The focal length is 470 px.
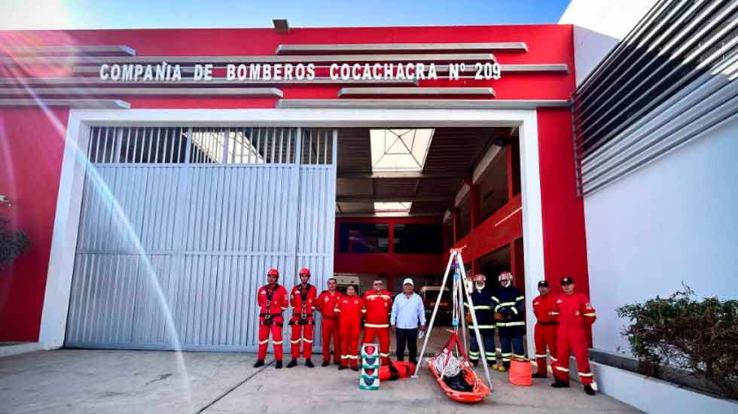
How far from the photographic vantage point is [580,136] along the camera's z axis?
9352mm

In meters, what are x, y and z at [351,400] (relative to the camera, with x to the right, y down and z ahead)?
(-0.22, 2.43, 5.90)

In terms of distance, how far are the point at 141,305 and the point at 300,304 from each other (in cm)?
370

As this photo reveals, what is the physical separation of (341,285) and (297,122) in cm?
1290

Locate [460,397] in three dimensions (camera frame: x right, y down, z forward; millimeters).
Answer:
(1122, 2332, 5766)

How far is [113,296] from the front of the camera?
991cm

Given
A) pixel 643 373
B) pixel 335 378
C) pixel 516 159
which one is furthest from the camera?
pixel 516 159

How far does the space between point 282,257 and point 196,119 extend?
3509 millimetres

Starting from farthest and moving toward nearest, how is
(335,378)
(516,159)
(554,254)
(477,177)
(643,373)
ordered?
(477,177) > (516,159) > (554,254) > (335,378) > (643,373)

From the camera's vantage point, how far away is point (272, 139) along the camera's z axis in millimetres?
11250

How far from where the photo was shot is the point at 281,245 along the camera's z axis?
394 inches

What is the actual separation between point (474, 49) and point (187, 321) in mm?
8326

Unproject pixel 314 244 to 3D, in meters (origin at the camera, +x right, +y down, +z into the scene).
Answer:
(-1.16, 0.80, 10.03)

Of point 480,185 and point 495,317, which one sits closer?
point 495,317

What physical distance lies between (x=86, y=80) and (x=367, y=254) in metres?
19.5

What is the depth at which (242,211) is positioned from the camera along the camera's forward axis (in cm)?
1021

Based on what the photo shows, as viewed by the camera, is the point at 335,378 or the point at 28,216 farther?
the point at 28,216

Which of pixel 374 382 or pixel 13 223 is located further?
pixel 13 223

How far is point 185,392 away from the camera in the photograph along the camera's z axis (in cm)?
608

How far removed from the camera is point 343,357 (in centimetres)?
825

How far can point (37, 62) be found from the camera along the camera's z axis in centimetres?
1044

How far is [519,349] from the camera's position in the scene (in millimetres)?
8164

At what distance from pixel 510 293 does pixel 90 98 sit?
9.63m
